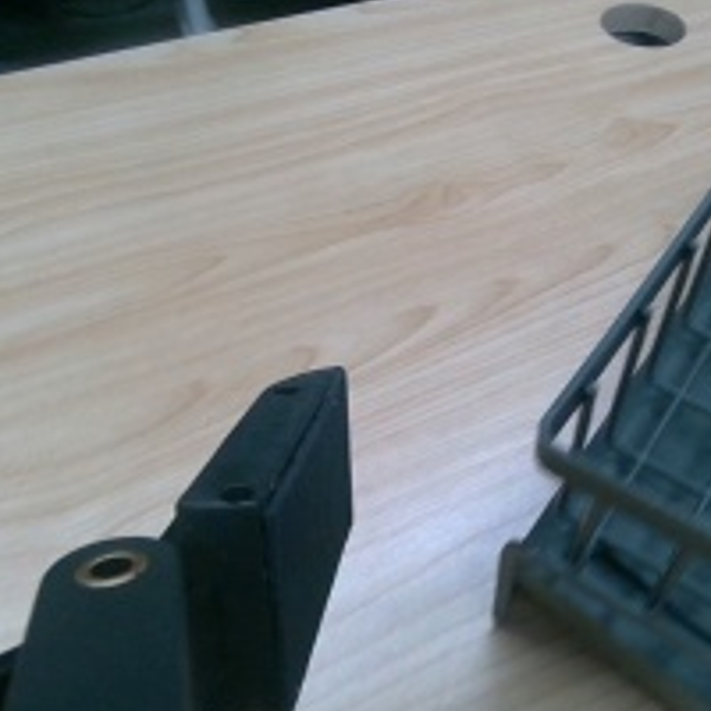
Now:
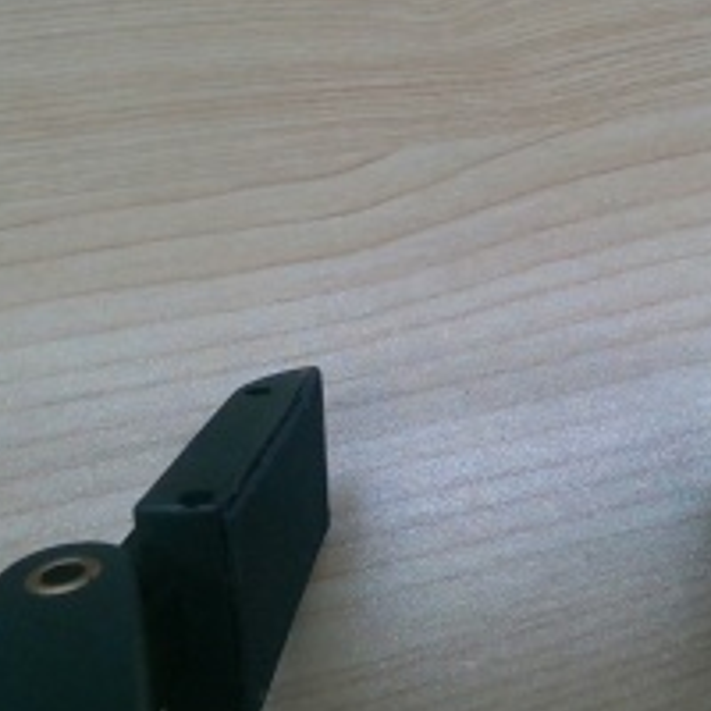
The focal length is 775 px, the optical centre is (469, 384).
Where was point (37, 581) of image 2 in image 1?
on the gripper
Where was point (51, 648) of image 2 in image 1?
on the gripper
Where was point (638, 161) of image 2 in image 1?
hidden
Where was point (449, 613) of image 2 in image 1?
out of view
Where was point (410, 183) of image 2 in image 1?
out of view
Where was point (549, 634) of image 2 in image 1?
out of view
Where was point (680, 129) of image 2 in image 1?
hidden
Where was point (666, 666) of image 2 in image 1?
out of view
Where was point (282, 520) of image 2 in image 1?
on the gripper
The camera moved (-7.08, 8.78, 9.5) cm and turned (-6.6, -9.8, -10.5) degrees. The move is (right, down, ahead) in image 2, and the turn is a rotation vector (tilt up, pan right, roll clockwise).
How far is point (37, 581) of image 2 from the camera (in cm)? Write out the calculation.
In image 1: it moves with the camera, so can't triangulate
Depth by eye ≈ 6.5 cm
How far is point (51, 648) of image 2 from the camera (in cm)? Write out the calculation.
In image 1: it moves with the camera, so can't triangulate
Depth by eye ≈ 5.7 cm
